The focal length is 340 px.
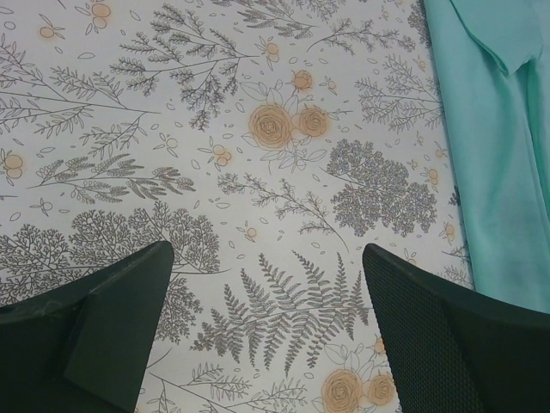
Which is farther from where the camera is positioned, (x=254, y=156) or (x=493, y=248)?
(x=493, y=248)

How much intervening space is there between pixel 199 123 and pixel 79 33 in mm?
108

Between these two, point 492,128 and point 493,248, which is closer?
point 493,248

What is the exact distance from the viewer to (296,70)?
30.4cm

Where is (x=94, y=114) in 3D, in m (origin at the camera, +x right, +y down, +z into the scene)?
(-0.128, -0.070, 0.246)

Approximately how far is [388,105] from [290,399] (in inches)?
11.17

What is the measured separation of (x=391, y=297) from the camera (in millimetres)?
114

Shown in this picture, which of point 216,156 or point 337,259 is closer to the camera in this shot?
point 216,156

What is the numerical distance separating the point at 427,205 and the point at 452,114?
0.102 meters

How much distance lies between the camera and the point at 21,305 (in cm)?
7.9

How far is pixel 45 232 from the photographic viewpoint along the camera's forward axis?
0.228m

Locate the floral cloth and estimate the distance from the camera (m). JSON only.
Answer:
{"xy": [266, 258], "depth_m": 0.278}

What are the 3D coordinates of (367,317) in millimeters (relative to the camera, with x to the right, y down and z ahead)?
(89, 97, 303)

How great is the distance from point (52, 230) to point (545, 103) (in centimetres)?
51.9

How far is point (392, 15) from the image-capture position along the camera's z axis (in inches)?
13.67

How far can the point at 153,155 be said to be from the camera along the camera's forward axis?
0.256 metres

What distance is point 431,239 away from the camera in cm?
33.5

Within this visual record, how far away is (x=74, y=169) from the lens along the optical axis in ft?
0.781
